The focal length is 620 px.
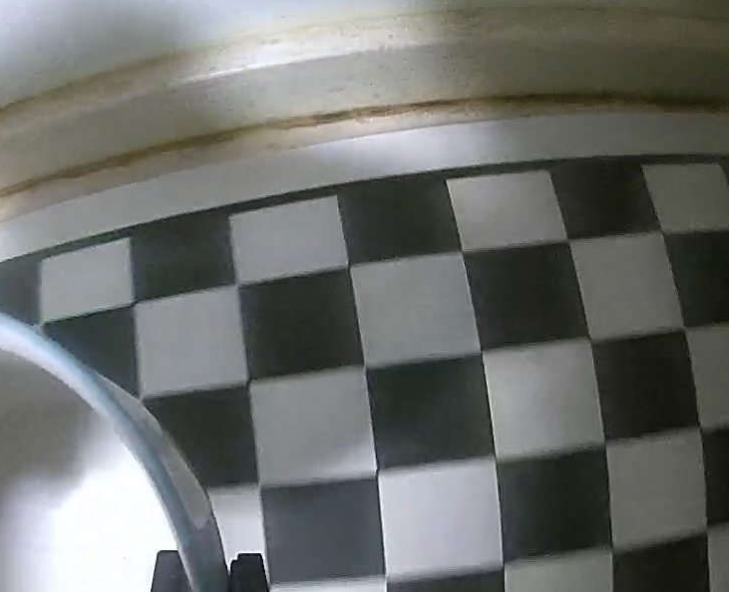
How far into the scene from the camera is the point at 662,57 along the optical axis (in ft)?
0.718

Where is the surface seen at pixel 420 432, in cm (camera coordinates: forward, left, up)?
(22.2, -2.1, -4.9)

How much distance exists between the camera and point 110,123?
0.230m

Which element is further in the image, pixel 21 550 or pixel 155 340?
pixel 155 340

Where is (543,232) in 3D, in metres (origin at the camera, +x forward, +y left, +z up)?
(0.237, -0.072, 0.027)

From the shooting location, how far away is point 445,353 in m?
0.229

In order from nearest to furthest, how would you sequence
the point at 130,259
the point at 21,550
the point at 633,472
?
the point at 21,550, the point at 633,472, the point at 130,259

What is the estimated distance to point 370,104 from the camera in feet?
0.805

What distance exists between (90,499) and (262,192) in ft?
0.492

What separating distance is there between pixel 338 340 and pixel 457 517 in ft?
0.262

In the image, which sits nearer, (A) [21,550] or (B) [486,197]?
(A) [21,550]

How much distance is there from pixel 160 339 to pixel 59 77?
11.4 centimetres

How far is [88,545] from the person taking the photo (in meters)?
0.131

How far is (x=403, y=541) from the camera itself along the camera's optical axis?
0.698ft

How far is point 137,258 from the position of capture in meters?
0.246

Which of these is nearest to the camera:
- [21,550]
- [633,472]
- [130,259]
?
[21,550]

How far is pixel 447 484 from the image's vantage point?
217mm

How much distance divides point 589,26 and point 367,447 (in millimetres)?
184

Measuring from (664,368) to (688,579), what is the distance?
8.2 cm

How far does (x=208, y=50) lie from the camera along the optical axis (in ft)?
0.691

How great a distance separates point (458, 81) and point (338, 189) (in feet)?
0.222

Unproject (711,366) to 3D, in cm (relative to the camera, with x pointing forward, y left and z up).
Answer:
(22.0, -14.4, -2.0)
